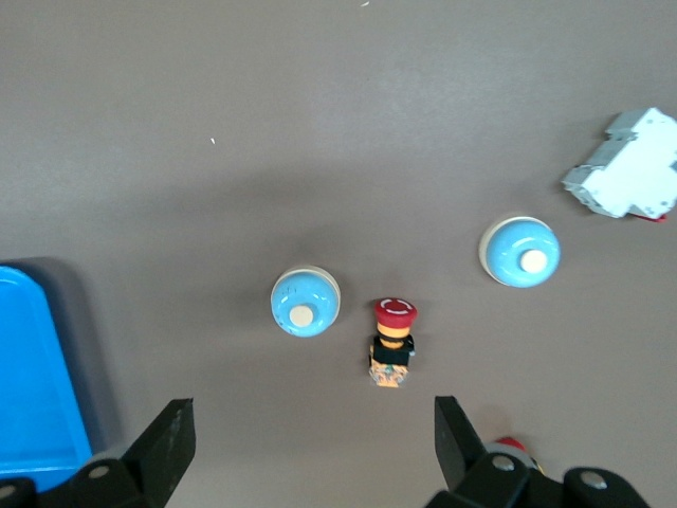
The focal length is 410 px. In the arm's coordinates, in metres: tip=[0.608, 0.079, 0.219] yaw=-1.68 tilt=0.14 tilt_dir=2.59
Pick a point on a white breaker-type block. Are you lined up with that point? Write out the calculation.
White breaker-type block: pixel (628, 177)
Spot straight below the gripper: (341, 261)
Offset right in the picture ≈ 0.227 m
Offset up in the picture ≈ 0.077 m
Picture right, in the arm's axes = (cos(yaw), sin(yaw)) = (cos(-1.68), sin(-1.68)) = (-0.109, -0.994)
Picture up, in the arm's axes = (-sin(yaw), cos(yaw)) = (0.994, -0.109)
Move = offset right × picture right + offset up × picture up = 0.227 × (-0.109, -0.994) + 0.077 × (0.994, -0.109) = (0.052, -0.234) m
Goal = tip + move = (0.608, 0.079) + (0.052, -0.234) = (0.660, -0.155) m
Length of the move = √(0.052² + (-0.234)²) = 0.240 m
Lined up (within 0.02 m)? 0.240 ≥ 0.02, so no
